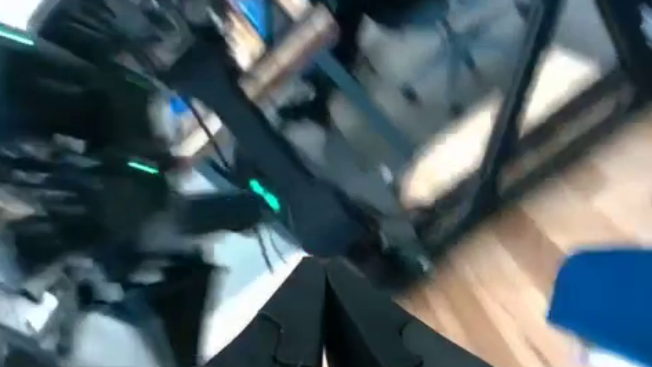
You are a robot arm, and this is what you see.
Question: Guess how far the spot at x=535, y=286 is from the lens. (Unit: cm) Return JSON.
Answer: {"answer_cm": 47.5}

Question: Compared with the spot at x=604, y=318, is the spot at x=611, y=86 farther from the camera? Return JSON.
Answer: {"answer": true}

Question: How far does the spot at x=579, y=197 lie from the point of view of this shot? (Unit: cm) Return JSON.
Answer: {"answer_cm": 50.5}

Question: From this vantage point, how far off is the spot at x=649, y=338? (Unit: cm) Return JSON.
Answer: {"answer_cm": 38.2}

